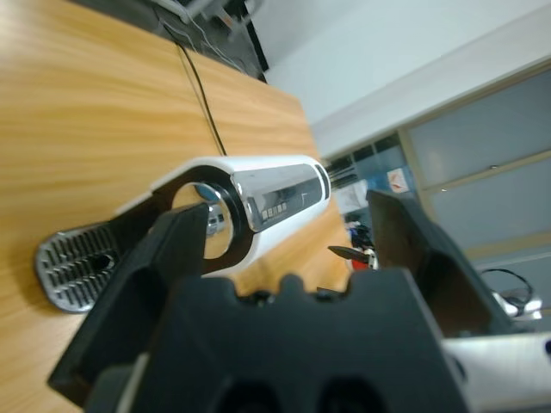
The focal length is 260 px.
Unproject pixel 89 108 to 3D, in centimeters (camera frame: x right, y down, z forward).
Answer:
(-24.5, -14.6, 32.2)

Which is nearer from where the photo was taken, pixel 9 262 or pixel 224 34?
pixel 9 262

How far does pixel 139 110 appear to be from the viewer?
0.385m

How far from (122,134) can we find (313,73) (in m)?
2.174

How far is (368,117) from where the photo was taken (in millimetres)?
2005

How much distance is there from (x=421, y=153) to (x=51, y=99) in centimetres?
217.8

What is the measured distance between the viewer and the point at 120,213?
27.4 cm

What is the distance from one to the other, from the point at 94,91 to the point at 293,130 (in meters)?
0.633

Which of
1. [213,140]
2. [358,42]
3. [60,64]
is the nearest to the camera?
[60,64]

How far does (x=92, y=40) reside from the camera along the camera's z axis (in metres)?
0.349

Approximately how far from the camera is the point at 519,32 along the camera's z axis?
1.498m

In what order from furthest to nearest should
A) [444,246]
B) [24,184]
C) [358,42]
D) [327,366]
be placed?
[358,42]
[24,184]
[444,246]
[327,366]

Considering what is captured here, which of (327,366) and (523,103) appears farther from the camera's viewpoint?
(523,103)

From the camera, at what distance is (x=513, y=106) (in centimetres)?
166.1

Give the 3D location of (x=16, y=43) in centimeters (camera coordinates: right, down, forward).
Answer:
(-29.8, -20.2, 26.7)

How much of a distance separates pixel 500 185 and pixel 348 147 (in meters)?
1.112

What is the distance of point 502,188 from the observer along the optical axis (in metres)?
1.775

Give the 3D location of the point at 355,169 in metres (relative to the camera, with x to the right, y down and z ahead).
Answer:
(0.643, -0.459, 2.203)

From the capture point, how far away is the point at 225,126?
21.74 inches

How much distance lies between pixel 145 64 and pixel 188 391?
51.9cm

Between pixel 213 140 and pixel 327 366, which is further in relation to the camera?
pixel 213 140

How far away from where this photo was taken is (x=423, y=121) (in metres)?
1.918

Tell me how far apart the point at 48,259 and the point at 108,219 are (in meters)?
0.083
